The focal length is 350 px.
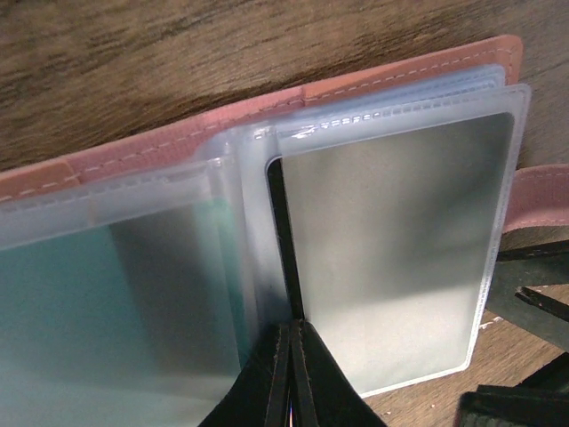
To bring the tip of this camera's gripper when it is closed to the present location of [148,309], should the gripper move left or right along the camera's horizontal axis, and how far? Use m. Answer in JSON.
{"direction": "left", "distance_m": 0.026}

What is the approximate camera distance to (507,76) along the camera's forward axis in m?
0.088

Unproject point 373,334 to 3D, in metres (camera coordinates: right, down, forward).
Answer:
(0.025, 0.034, 0.099)

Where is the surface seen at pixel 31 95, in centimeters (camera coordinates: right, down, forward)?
(-4.0, -1.9, 5.3)

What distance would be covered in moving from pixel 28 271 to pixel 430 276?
9.0 cm

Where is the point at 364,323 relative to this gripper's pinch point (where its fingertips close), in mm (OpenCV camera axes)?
(21, -5, 1)

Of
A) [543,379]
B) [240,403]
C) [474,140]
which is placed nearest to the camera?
[240,403]

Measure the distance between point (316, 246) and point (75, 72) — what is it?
0.056m

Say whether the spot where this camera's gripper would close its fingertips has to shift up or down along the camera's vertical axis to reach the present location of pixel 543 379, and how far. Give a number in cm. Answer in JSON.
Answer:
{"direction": "down", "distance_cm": 6.7}

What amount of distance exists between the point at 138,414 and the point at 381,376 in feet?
0.238

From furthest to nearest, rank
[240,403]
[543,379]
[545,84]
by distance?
[543,379] → [545,84] → [240,403]

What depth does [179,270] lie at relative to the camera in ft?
0.205

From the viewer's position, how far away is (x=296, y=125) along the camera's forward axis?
65 mm

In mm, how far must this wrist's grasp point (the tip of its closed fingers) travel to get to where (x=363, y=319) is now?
21

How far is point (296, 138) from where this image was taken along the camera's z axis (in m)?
0.066

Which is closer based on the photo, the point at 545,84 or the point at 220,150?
the point at 220,150

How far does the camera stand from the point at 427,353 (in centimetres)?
11.0

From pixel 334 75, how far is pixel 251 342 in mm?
61

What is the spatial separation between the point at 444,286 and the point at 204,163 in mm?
74

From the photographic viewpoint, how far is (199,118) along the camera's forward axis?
2.48 inches

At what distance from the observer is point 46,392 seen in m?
0.069

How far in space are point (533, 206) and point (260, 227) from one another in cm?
9.3

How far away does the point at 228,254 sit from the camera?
0.225 ft

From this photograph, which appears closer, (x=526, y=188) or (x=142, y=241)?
(x=142, y=241)

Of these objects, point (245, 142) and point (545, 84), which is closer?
point (245, 142)

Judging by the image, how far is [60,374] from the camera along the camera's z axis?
68mm

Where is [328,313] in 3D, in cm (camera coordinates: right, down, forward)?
(1.1, 2.5, 9.1)
